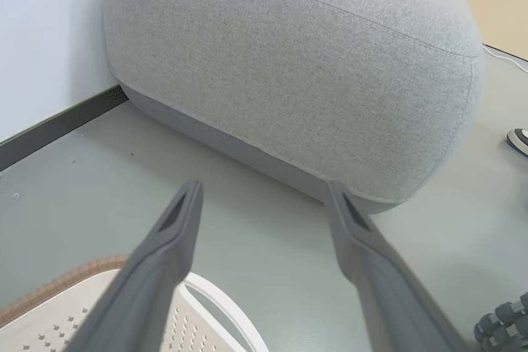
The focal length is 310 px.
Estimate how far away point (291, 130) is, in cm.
42.8
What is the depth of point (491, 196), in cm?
70.2
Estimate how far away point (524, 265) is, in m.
0.568
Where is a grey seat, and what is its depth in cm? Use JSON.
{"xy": [295, 61], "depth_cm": 37.5}
